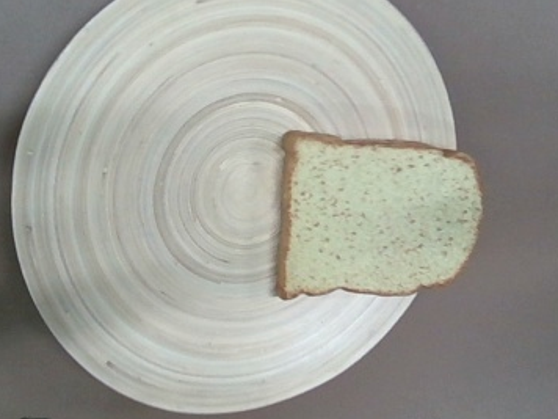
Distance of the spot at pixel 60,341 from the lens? 37.2 centimetres
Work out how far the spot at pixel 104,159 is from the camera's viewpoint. 35.8 centimetres
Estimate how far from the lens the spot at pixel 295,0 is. 36.8 centimetres
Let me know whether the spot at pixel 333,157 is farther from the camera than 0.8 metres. no
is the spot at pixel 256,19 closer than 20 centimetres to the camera no
